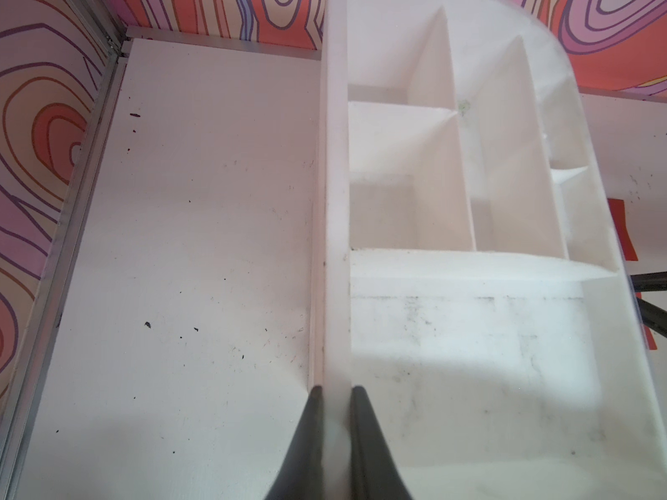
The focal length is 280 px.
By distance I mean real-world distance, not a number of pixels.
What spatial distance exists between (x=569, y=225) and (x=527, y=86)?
0.265 feet

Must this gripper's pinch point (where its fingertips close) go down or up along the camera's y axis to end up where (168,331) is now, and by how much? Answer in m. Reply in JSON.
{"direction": "down", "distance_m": 0.040}

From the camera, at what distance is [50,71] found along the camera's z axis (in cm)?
36.2

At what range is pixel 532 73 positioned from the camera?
0.540 feet

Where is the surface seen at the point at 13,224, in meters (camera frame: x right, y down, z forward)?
(-0.375, -0.028, 0.330)

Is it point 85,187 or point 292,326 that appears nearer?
point 292,326

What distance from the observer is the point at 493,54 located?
6.47 inches

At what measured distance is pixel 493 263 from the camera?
0.141 metres

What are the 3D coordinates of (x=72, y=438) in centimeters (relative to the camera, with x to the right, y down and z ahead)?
(-27.1, 18.3, 29.6)

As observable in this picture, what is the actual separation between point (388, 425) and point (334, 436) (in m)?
0.081

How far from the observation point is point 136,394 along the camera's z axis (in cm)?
31.0

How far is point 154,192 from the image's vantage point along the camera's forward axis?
366mm

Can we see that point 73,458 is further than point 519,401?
Yes

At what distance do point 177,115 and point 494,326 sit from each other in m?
0.450

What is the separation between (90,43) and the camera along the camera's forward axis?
1.376ft

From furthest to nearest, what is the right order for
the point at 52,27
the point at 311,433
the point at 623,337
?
1. the point at 52,27
2. the point at 623,337
3. the point at 311,433

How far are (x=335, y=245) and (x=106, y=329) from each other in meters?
0.356

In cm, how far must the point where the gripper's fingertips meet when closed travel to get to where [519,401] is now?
11.9

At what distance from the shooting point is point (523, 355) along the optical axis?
0.157 m

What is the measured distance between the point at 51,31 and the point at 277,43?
29.6 centimetres

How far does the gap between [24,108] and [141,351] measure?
1.007ft

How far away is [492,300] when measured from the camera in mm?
160

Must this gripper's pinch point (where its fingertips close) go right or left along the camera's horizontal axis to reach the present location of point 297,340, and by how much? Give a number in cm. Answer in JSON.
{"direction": "left", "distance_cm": 4.4}

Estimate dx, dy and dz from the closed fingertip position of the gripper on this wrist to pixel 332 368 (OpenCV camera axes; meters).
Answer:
(-0.001, -0.015, -0.010)

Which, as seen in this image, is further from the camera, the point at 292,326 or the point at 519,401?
the point at 292,326

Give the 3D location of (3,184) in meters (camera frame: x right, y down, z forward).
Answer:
(-0.373, -0.070, 0.319)

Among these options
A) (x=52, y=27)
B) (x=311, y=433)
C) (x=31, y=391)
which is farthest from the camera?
(x=52, y=27)
